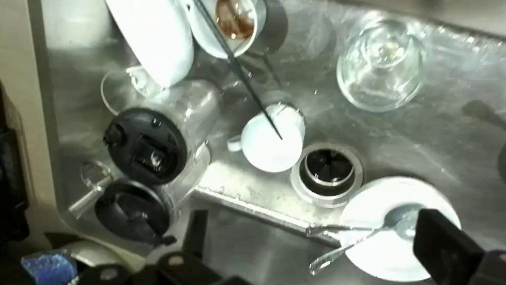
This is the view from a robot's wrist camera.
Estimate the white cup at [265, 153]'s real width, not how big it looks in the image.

3.5 inches

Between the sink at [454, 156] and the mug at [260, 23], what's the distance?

13.1 inches

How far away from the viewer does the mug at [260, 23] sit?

19.8 inches

